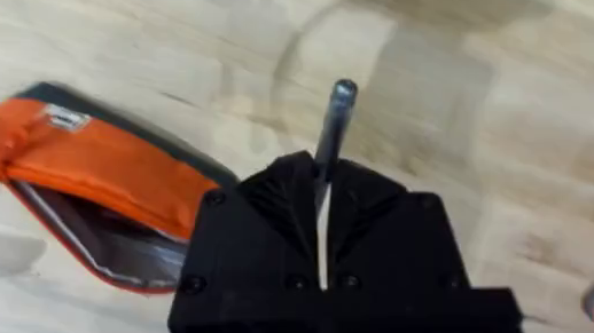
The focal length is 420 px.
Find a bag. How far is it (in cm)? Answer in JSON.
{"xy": [86, 167], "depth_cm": 30.8}
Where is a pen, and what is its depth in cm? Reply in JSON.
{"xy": [336, 126], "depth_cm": 17.9}
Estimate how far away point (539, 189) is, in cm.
38.6
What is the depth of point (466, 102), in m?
0.372
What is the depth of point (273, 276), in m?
0.133
